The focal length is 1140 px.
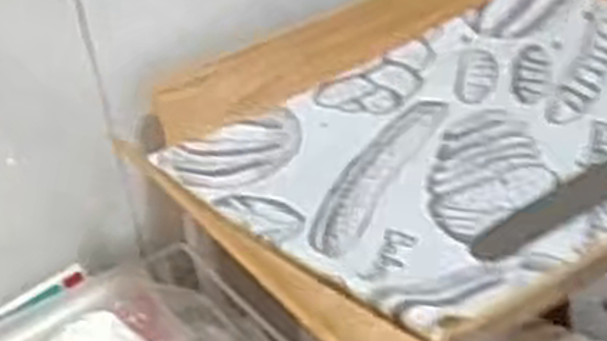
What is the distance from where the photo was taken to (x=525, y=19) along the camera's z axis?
81.9 cm

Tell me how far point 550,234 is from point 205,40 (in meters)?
0.289

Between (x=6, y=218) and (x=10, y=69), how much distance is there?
3.75 inches

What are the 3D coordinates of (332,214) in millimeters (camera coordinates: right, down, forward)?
(16, 25, 652)

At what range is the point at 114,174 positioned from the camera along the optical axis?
2.479ft

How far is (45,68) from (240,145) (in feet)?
0.419

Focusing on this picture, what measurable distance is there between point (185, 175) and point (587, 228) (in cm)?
24.7

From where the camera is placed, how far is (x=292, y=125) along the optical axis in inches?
29.15

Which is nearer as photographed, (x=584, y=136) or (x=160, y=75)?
(x=584, y=136)

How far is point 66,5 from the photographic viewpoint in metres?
0.706

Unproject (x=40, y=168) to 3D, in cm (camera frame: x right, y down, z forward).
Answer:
(-16.4, -0.1, 73.0)

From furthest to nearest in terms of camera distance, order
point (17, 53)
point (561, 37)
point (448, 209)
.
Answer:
point (561, 37), point (17, 53), point (448, 209)

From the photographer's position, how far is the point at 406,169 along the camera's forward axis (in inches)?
26.89

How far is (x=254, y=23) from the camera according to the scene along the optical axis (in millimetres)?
797

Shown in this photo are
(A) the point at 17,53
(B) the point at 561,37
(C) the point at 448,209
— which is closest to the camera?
(C) the point at 448,209

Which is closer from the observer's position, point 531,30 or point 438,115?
point 438,115

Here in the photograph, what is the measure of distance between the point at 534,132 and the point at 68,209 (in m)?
0.300

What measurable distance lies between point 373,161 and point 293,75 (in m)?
0.118

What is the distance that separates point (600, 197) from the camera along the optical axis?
0.625m

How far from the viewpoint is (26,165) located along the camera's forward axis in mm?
725

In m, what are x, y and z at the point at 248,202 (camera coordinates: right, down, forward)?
(-0.032, 0.019, 0.670)

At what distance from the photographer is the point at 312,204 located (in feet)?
2.175

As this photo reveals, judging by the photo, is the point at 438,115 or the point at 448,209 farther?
the point at 438,115
